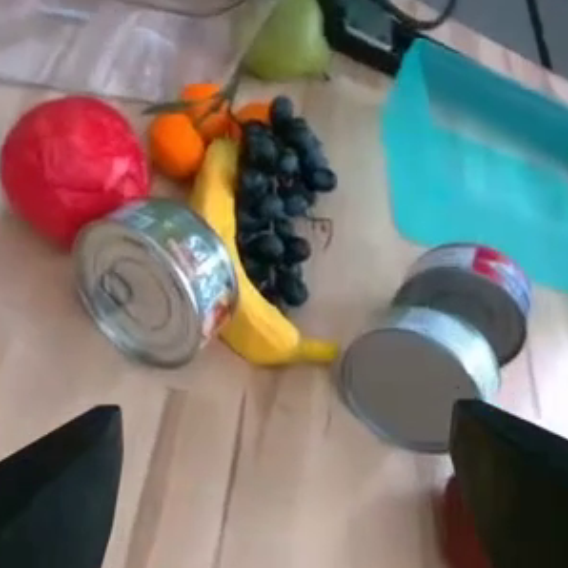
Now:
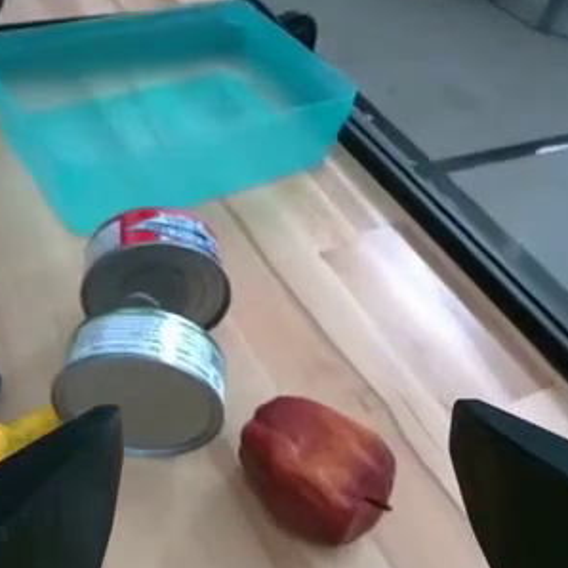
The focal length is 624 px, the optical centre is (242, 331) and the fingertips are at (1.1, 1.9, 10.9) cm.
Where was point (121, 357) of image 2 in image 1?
[440, 348]
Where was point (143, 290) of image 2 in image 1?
[451, 309]
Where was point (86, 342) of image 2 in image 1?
[416, 320]
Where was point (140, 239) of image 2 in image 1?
[487, 273]
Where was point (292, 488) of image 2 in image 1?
[466, 533]
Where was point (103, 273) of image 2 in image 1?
[434, 278]
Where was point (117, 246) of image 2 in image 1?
[467, 267]
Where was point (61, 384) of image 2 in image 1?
[368, 338]
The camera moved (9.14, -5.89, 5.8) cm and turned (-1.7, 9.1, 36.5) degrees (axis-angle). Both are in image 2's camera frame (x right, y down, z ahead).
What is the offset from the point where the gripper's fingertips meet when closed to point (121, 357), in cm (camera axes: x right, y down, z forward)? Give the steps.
Same point in image 1: (440, 348)
Lens distortion: small
Without the rotation = (440, 348) rotated by (1.7, -9.1, -36.5) degrees = (309, 243)
Disparity in x = 309 - 121 = 188 px
Pixels from centre = 309 - 242 = 67 px
Depth = (focal length * move right - pixels from centre * move ahead) / disparity = (624 * 9.14 - 67 * 5.8) / 188 = (5703.36 - 388.6) / 188 = 5314.76 / 188 = 28.3 cm
Right of the camera = (x - centre x) * depth / focal length = (121 - 242) * 28.3 / 624 = -5.5 cm
Down from the camera = (y - centre y) * depth / focal length = (357 - 331) * 28.3 / 624 = 1.2 cm
Offset = (right, down, depth) - fingertips = (-5.5, 1.2, 28.3) - (1.1, 1.9, 10.9) = (-6.6, -0.7, 17.4) cm
Between the fingers? no
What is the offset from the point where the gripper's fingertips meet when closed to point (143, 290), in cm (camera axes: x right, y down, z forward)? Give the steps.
Same point in image 1: (451, 309)
Lens distortion: small
Without the rotation = (451, 309) rotated by (1.7, -9.1, -36.5) degrees = (295, 206)
Disparity in x = 295 - 143 = 152 px
Pixels from centre = 295 - 242 = 53 px
Depth = (focal length * move right - pixels from centre * move ahead) / disparity = (624 * 9.14 - 53 * 5.8) / 152 = (5703.36 - 307.4) / 152 = 5395.96 / 152 = 35.5 cm
Right of the camera = (x - centre x) * depth / focal length = (143 - 242) * 35.5 / 624 = -5.6 cm
Down from the camera = (y - centre y) * depth / focal length = (290 - 331) * 35.5 / 624 = -2.3 cm
Offset = (right, down, depth) - fingertips = (-5.6, -2.3, 35.5) - (1.1, 1.9, 10.9) = (-6.7, -4.2, 24.6) cm
Between the fingers? no
